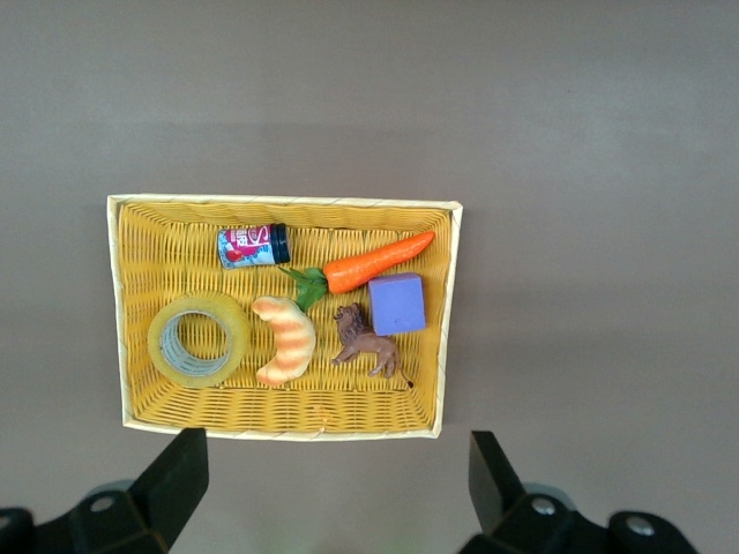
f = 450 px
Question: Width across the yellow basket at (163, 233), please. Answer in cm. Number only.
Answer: 37.2

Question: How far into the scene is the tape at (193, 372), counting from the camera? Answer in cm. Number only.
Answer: 54.1

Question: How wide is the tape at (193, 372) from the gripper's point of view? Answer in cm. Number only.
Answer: 11.5

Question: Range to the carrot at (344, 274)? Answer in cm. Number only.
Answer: 53.0

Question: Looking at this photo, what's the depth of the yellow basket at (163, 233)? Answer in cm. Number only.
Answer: 54.5

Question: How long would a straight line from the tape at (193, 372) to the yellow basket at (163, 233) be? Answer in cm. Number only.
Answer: 17.3

